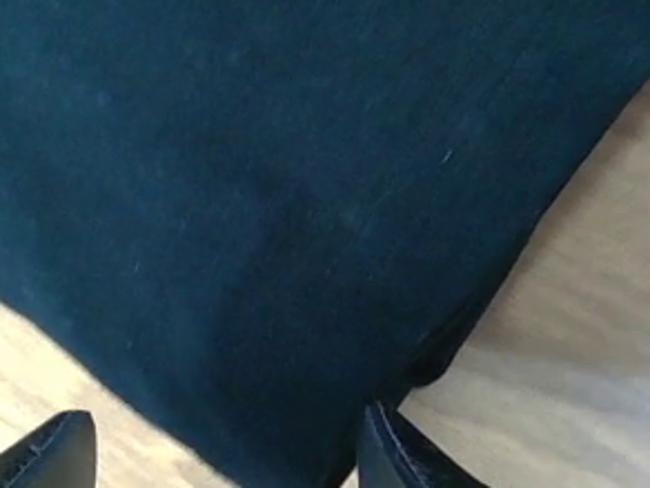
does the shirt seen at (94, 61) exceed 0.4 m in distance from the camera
No

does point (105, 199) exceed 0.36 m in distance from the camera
No

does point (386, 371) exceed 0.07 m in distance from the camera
Yes

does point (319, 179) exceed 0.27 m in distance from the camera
No

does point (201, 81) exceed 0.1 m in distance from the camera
Yes

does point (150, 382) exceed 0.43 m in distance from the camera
No

